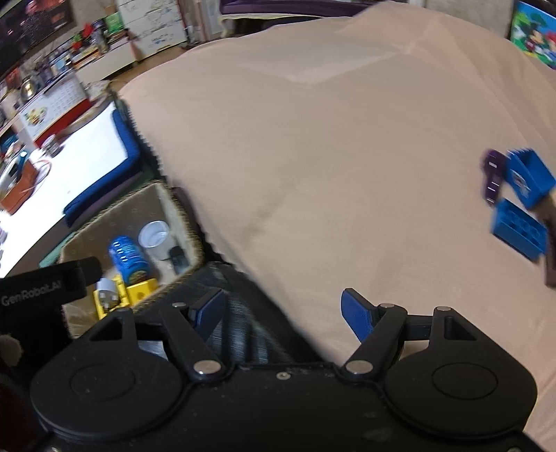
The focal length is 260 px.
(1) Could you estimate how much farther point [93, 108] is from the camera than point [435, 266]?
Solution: Around 17.4 in.
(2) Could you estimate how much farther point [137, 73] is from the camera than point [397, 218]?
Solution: Around 62.5 in.
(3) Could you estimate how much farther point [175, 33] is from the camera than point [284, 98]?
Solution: Around 64.3 in.
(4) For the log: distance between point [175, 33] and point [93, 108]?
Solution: Around 86.3 in.
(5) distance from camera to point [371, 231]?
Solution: Around 8.6 in.
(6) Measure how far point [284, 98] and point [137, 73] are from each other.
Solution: Around 93.7 in.
